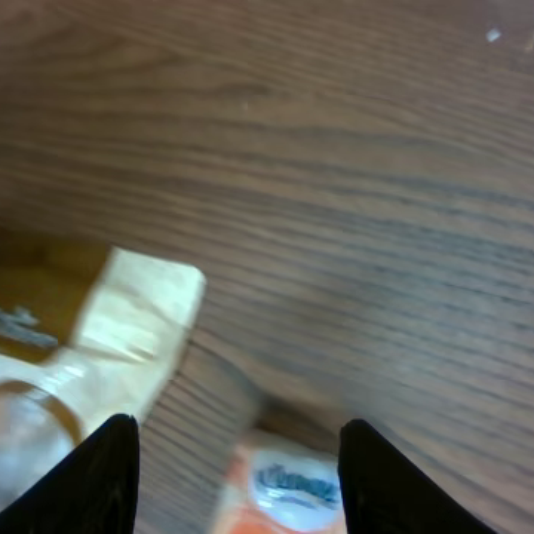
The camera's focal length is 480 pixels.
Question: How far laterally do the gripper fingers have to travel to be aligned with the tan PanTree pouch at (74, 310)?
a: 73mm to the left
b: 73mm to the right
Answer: a: 73mm to the left

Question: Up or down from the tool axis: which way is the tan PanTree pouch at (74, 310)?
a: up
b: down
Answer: b: down

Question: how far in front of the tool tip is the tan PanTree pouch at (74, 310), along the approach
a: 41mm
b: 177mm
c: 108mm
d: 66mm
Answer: c: 108mm

